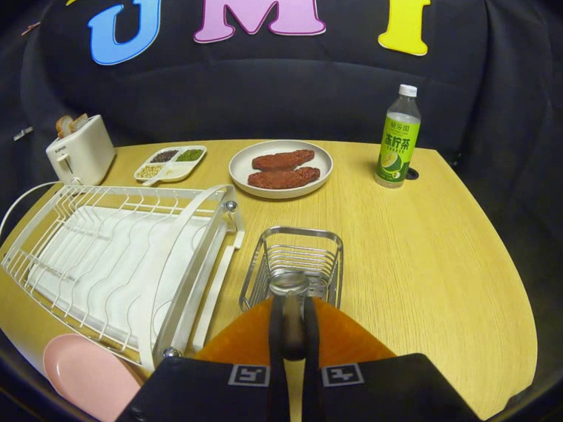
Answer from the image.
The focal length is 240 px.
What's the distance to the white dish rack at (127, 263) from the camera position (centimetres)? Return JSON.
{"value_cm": 28.7}
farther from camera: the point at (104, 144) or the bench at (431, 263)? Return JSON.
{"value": "point at (104, 144)"}
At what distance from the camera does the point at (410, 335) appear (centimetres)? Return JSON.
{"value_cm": 20.1}
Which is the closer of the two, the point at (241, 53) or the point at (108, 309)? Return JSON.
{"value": "point at (108, 309)"}
